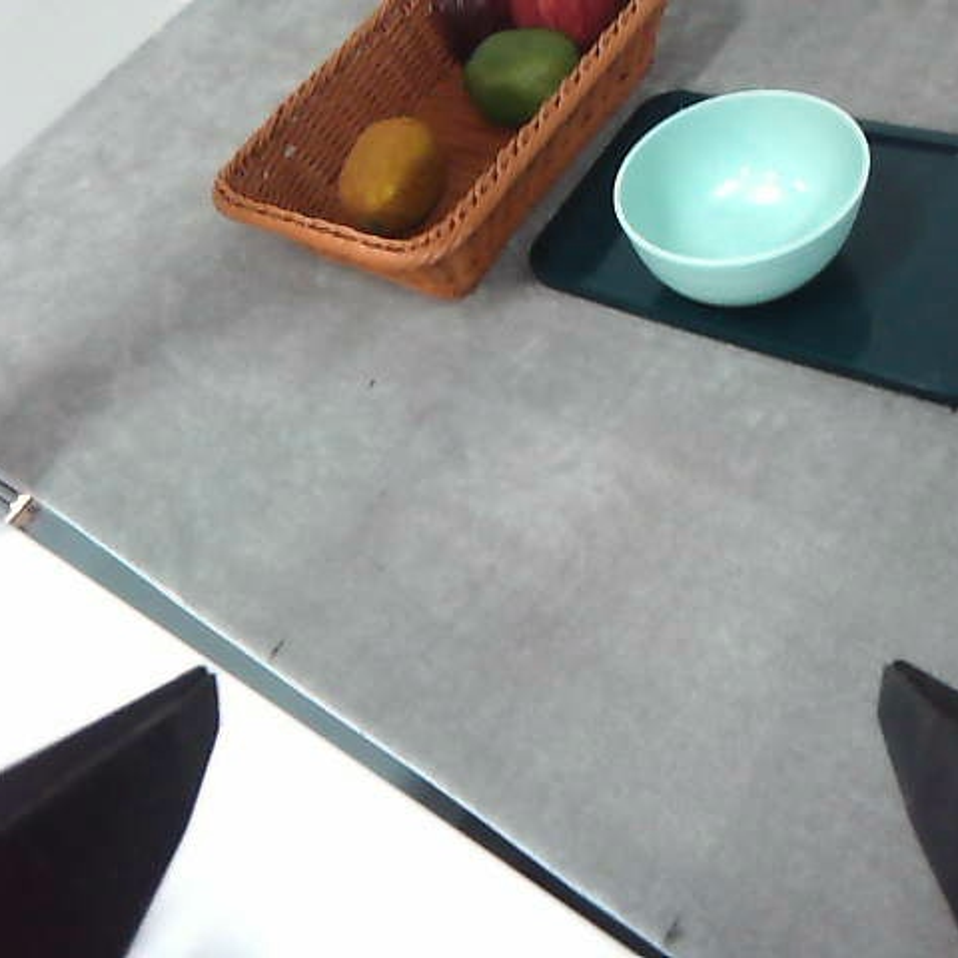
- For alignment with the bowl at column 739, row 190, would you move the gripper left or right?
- right
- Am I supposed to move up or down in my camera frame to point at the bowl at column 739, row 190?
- up
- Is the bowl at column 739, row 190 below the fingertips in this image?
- no
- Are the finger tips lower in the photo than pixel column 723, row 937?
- no
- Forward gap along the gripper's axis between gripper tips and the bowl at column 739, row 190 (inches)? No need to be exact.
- ~16 inches
